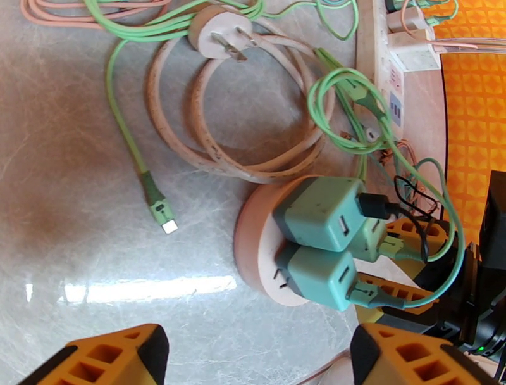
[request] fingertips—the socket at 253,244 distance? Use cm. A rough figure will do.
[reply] About 8 centimetres from the socket at 253,244.
